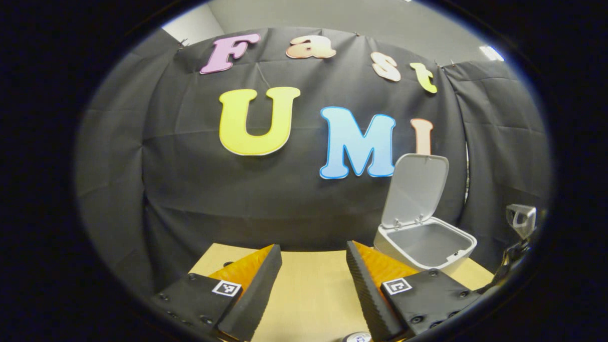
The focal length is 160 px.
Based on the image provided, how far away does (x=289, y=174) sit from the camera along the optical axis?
64.8cm

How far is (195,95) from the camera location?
558mm

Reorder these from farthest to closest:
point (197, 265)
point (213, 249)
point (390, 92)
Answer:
1. point (390, 92)
2. point (213, 249)
3. point (197, 265)

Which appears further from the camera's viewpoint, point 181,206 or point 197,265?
point 181,206

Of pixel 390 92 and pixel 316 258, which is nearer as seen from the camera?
pixel 316 258

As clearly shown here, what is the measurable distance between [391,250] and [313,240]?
1.620ft

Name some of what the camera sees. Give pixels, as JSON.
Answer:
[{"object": "bright light strip", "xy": [491, 53]}]

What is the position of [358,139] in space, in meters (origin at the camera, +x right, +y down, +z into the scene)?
(0.240, -0.159, 0.665)

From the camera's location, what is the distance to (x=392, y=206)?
0.33 metres

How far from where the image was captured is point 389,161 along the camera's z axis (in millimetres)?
695

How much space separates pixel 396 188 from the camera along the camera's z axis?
314 mm

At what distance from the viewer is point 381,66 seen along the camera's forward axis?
646mm

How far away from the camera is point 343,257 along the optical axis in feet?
1.87

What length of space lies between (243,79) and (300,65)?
0.28m

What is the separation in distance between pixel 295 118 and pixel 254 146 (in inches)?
8.36

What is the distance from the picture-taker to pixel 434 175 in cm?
31.0

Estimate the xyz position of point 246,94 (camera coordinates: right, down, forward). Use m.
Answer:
(-0.250, -0.378, 0.592)

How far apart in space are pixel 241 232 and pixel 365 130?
78.3 cm
